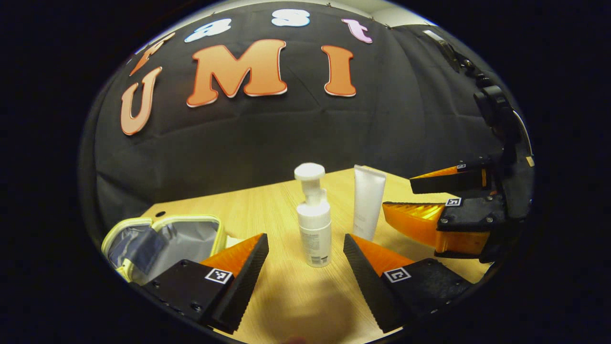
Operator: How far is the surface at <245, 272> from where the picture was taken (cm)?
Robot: 7.4
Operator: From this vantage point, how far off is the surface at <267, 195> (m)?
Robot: 0.583
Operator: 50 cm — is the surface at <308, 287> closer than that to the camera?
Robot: Yep.
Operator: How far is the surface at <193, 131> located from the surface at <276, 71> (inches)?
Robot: 16.0
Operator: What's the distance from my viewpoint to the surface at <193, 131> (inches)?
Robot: 17.3
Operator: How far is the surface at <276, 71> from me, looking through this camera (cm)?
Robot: 45.3
